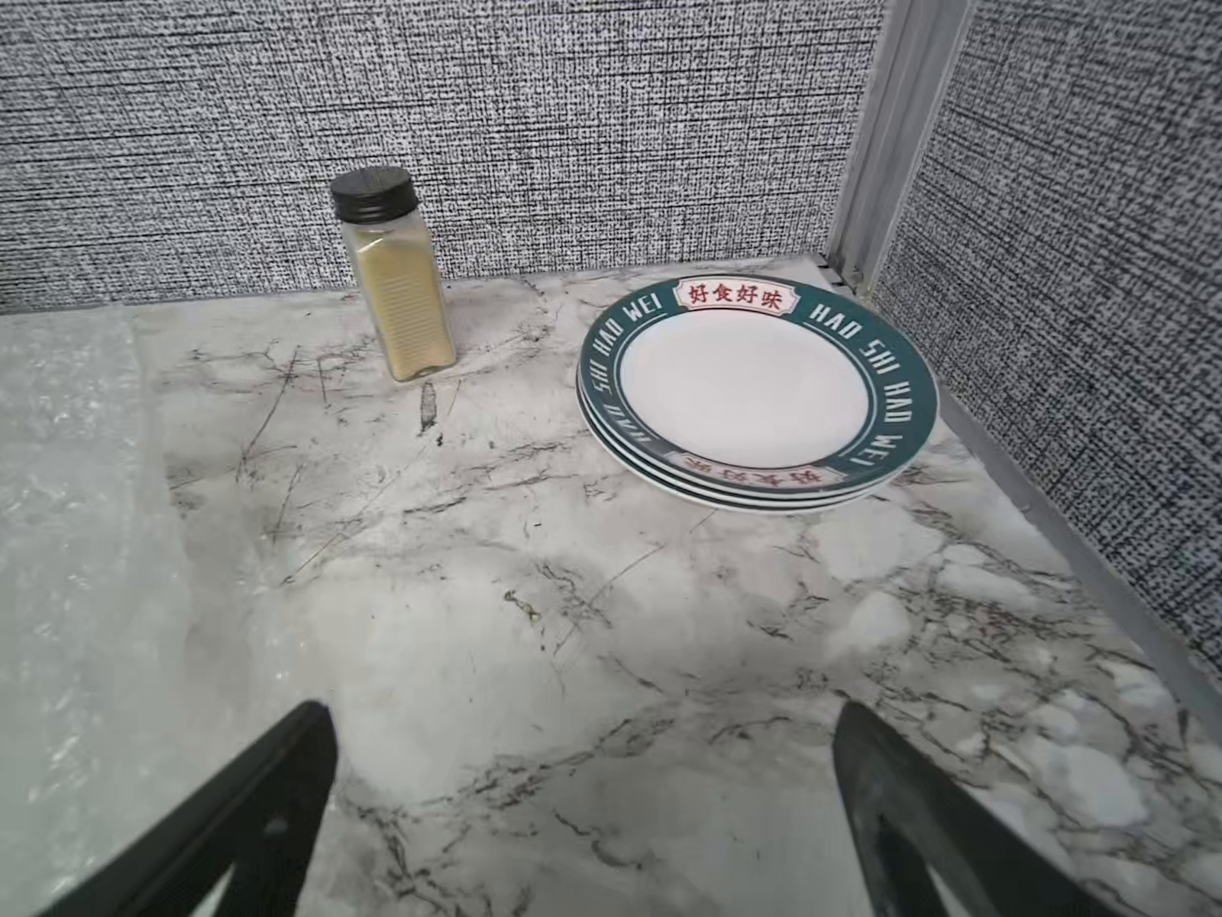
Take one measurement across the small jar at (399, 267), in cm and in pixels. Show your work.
Physical span ≈ 4.3 cm
Edges: (357, 282), (433, 257)
Span in pixels = √((433 − 357)² + (282 − 257)²) = 80 px
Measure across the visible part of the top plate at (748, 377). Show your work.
Physical span ≈ 17.7 cm
Edges: (582, 353), (934, 417)
Span in pixels = √((934 − 582)² + (417 − 353)²) = 358 px
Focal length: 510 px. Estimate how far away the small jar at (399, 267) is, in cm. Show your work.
Depth = focal length × physical span ÷ span in pixels = 510 × 4.3 ÷ 80 = 27.4 cm
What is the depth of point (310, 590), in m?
0.23
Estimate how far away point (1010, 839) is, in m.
0.07
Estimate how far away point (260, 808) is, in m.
0.07
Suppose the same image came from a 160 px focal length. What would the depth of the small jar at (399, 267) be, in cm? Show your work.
Depth = focal length × physical span ÷ span in pixels = 160 × 4.3 ÷ 80 = 8.6 cm
